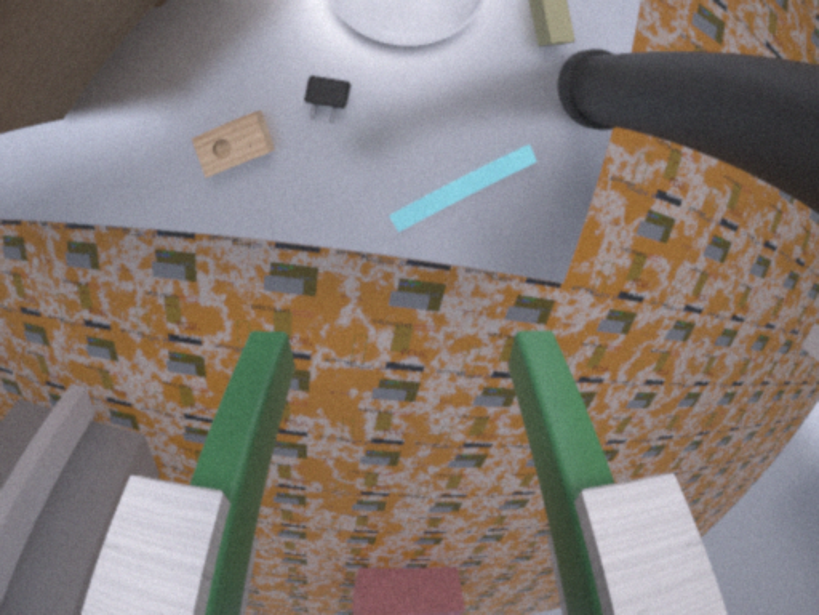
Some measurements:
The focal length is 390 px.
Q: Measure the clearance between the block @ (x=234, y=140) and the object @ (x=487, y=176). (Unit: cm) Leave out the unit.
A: 13.7
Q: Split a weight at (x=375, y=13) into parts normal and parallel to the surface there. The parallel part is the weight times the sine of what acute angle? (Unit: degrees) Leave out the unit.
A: 0
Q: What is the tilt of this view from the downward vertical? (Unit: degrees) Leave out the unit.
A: 30
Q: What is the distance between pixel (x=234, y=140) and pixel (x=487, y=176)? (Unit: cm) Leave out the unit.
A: 25.4
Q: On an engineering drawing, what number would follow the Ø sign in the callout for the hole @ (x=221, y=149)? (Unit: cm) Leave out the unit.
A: 2.0
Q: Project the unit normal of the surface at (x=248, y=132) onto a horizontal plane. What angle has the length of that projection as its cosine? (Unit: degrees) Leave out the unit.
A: 90
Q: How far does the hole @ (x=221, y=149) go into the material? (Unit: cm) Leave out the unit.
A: 1.0
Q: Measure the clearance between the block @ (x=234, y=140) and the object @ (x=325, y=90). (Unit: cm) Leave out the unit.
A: 4.5
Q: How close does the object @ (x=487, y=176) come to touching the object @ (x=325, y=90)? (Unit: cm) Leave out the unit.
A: 11.2
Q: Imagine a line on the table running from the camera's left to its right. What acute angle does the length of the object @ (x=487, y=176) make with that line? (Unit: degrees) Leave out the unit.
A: 28
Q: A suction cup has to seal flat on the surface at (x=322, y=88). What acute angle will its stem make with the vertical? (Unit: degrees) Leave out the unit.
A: 1
